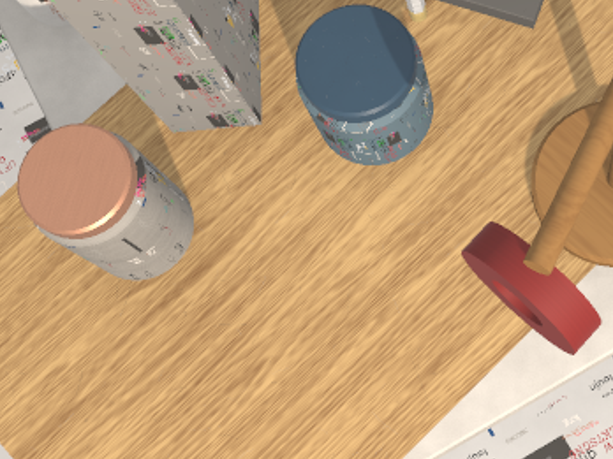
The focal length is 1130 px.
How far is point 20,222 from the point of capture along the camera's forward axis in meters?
0.828

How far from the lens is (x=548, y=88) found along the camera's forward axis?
0.776 metres

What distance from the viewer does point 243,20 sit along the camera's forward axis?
0.782 m

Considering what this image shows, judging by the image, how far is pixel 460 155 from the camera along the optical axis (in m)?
0.776

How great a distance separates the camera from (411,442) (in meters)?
0.734

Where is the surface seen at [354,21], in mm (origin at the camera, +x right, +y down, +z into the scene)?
(31, -131, 711)

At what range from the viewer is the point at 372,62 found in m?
0.702

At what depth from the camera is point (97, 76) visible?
2.780ft

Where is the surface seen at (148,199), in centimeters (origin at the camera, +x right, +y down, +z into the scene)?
(-9.5, -1.8, 70.8)

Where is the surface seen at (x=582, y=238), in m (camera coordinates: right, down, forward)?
(0.182, 0.006, 0.731)

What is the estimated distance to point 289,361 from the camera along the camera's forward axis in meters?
0.764

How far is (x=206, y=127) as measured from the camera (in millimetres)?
813
